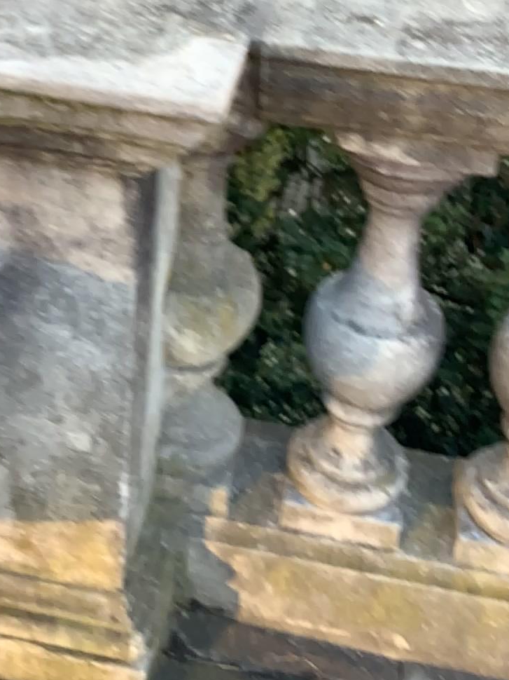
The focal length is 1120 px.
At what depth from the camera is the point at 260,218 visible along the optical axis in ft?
7.86

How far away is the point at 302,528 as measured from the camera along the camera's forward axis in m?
1.83

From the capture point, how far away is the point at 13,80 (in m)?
1.10

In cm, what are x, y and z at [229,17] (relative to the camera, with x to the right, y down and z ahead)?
(-3, -36, 124)

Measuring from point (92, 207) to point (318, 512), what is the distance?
725 millimetres

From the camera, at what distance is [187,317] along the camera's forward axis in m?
1.59

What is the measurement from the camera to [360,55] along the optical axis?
124 centimetres

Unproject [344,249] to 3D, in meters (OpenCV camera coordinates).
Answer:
(0.19, -0.20, 2.46)

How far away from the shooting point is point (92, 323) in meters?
1.42

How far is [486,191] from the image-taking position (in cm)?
260

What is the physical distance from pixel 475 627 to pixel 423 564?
0.44ft

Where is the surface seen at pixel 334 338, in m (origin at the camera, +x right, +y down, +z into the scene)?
(0.12, 0.00, 1.67)

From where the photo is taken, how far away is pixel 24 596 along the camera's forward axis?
5.61 feet

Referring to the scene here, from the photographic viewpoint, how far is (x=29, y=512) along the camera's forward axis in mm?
1627
